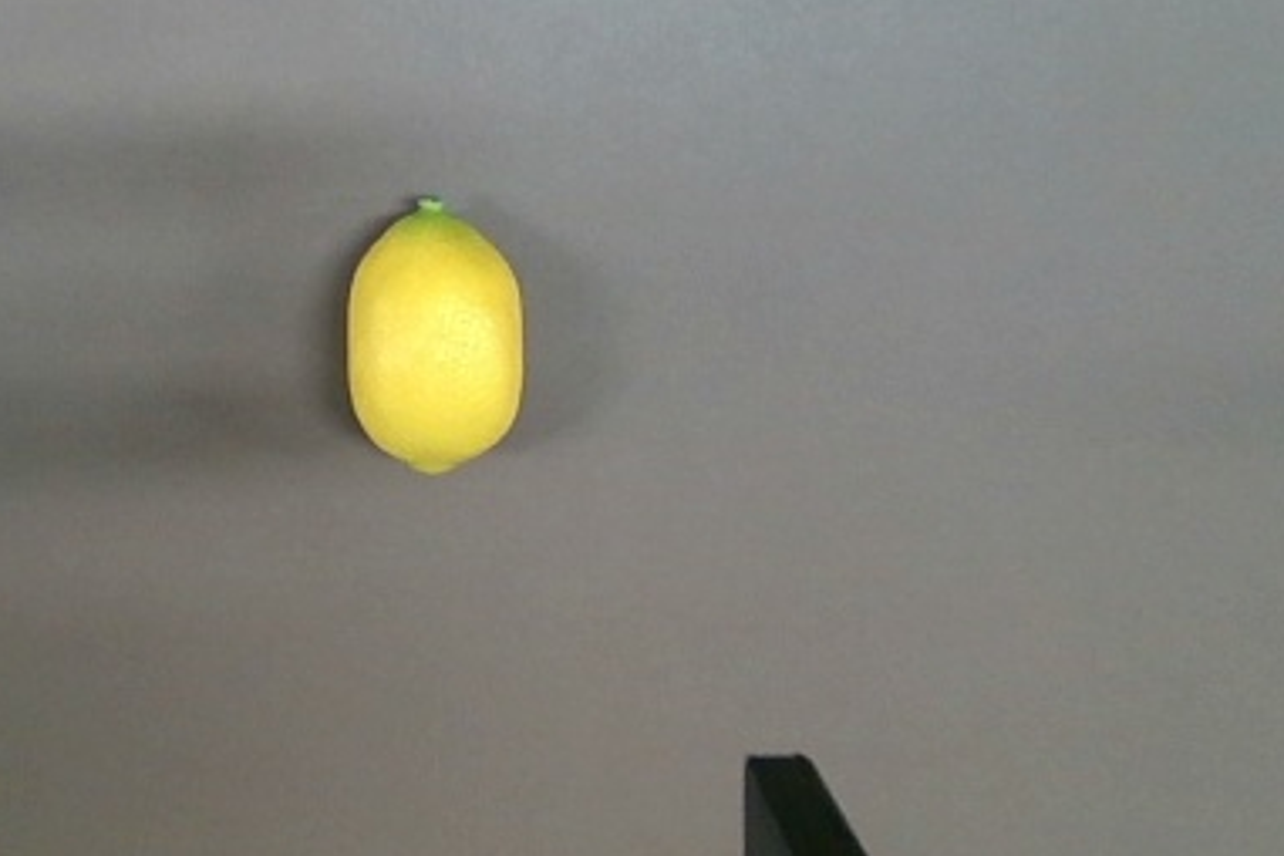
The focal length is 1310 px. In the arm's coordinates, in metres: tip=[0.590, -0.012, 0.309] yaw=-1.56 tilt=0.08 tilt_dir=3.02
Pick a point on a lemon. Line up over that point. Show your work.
Lemon: pixel (436, 304)
Where the gripper would land: (415, 331)
Gap right in the picture ≈ 0.007 m
Gap up in the picture ≈ 0.009 m
Picture right, in the arm's axes = (cos(yaw), sin(yaw)) = (cos(-1.56), sin(-1.56)) = (0.011, -1.000)
Picture up, in the arm's axes = (-sin(yaw), cos(yaw)) = (1.000, 0.011)
Move = gap right * picture right + gap up * picture up = 0.007 * (0.011, -1.000) + 0.009 * (1.000, 0.011) = (0.009, -0.007) m
Goal = tip + move = (0.590, -0.012) + (0.009, -0.007) = (0.599, -0.019) m
Length of the move = sqrt(0.009^2 + (-0.007)^2) = 0.011 m
Already lined up (within 0.02 m)? 0.011 < 0.02, so yes
